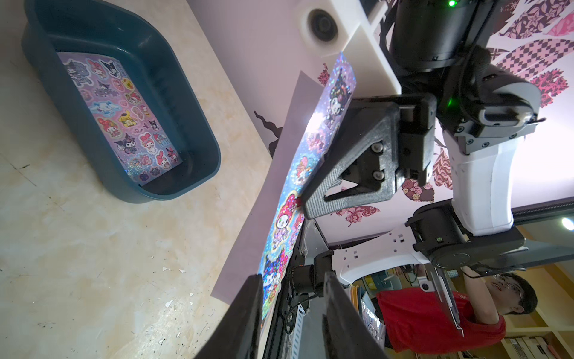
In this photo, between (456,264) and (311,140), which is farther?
(456,264)

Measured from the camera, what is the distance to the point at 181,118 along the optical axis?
0.355 m

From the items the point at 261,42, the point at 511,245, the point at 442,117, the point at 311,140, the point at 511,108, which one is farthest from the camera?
the point at 261,42

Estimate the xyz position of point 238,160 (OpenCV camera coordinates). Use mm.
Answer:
(-129, -28, 514)

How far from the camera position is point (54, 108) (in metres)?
0.228

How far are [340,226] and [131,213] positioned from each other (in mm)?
758

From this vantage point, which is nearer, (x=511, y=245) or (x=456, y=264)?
(x=511, y=245)

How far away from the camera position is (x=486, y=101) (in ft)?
0.590

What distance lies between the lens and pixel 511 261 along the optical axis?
0.297 m

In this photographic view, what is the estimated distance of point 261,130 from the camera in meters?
0.723

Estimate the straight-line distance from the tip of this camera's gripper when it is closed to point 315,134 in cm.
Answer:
7.4

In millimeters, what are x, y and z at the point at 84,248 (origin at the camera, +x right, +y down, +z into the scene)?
(-222, 77, 217)

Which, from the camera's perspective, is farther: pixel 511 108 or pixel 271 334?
pixel 271 334

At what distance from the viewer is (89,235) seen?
0.732 feet

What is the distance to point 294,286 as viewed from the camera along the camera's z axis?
52.5cm

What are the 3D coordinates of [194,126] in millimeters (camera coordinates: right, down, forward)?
(-168, -75, 355)

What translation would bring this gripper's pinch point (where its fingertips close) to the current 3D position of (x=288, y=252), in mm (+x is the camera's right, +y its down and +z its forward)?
(-1, -1, 35)

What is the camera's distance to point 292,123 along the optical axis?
114 mm

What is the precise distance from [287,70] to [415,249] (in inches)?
21.49

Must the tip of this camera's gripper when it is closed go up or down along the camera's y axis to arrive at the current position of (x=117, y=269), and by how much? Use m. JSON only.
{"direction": "down", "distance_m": 0.057}

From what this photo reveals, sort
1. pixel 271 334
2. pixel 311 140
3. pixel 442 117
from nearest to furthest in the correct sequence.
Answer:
pixel 311 140
pixel 442 117
pixel 271 334

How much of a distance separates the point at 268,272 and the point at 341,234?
2.738 ft

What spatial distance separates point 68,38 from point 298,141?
0.349 m

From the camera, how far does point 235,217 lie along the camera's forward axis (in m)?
0.440

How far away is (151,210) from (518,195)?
3.342 ft

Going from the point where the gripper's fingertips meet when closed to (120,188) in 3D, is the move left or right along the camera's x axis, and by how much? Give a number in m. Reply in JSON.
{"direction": "left", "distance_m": 0.196}

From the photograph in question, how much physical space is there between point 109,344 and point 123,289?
48 mm
